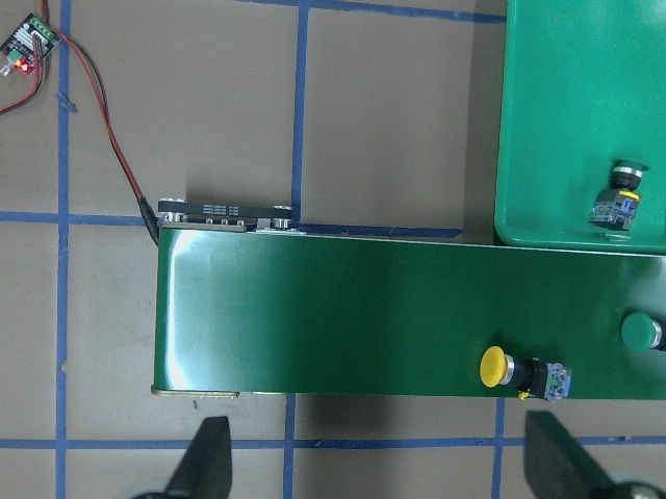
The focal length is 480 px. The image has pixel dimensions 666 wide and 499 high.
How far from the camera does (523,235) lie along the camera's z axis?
53.6 cm

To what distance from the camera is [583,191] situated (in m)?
0.550

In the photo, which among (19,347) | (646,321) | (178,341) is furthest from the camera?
(19,347)

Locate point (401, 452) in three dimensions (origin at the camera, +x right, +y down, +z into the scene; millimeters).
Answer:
(74, 228, 546)

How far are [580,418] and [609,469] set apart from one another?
0.245 ft

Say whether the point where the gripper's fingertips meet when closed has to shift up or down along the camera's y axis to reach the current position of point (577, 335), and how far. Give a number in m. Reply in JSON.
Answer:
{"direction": "down", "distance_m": 0.026}

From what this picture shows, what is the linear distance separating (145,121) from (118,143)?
3.7 cm

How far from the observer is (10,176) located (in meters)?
0.492

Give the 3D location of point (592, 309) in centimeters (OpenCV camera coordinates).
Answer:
(25.5, 5.7, 47.8)

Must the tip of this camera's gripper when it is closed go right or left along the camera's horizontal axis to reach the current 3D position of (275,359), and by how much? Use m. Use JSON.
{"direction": "left", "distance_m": 0.069}

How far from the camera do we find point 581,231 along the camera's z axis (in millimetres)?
552

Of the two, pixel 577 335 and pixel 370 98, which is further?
pixel 370 98

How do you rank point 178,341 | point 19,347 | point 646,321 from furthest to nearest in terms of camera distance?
point 19,347, point 646,321, point 178,341

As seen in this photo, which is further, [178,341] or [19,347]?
[19,347]

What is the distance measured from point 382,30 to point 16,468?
609 mm

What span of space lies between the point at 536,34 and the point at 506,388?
385mm

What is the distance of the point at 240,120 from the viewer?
0.512 meters

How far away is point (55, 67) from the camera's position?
1.609 ft

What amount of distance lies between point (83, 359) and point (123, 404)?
0.064 metres

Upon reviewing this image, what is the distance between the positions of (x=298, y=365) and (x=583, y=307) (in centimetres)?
28.6

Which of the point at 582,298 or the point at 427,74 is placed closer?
the point at 582,298

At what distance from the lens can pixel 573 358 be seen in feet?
1.570

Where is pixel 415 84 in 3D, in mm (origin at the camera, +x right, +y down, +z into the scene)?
(87, -183, 528)

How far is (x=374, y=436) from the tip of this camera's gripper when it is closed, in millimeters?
412

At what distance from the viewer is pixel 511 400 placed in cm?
55.6

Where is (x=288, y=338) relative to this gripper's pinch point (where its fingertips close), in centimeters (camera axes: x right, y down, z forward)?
(-5.6, 2.3, 28.8)

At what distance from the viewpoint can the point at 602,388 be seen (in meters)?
0.484
